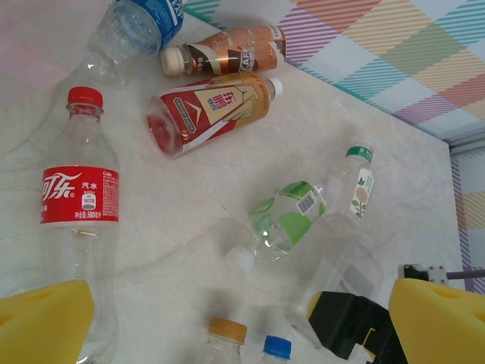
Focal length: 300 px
If something moved straight from the lens to each object at the same pace, which trip, to the green-capped bottle at (356, 178) or the red-label cola bottle at (79, 212), would be quicker? Answer: the red-label cola bottle
Which sideways direction, left or right, would bring the gripper nearer to the blue-label bottle at (136, 26) as the camera sees it? Answer: left
If a person described the green-capped bottle at (356, 178) as being to the left of the blue-label bottle at (136, 26) here, did they get it right? Answer: no
If you number the objects in this photo along a horizontal line so that the green-capped bottle at (356, 178) gets a smaller number than the red-label cola bottle at (79, 212), do you start counting from the right or left? Answer: right
Which sideways error, left or right from the camera's view, does the gripper have when the red-label cola bottle at (79, 212) is the reference? Answer: right
